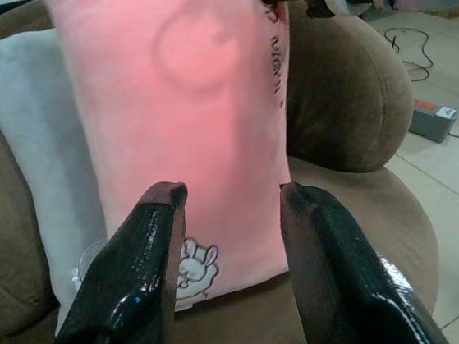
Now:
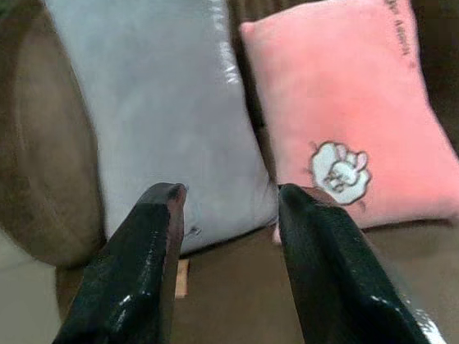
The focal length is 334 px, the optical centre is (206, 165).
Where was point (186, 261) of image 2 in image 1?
hidden
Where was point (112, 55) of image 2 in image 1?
[42, 115]
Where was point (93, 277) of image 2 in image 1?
on the gripper
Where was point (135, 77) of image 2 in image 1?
[66, 134]
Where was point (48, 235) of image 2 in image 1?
out of view
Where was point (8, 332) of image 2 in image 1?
out of view
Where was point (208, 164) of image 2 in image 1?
hidden
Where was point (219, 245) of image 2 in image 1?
hidden
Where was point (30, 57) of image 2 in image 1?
out of view
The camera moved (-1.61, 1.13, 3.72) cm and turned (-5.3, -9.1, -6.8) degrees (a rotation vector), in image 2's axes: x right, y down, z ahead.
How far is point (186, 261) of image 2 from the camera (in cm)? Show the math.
In image 1: hidden, so can't triangulate
Estimated depth: about 49.3 cm
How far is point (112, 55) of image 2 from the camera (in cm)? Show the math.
In image 1: (42, 115)
Lens distortion: small
With the camera's turn undone = (42, 115) rotated by (5.3, 9.1, 6.8) degrees = (109, 72)
Shift in y = 72 - 55 = 17 px
Pixels from centre = 72 - 165 = -93 px
Depth = (focal length * move down - pixels from centre * move ahead) / shift = (334 * 1.13 - (-93) * 3.72) / 17 = (377.42 - (-345.96)) / 17 = 723.38 / 17 = 42.6 cm
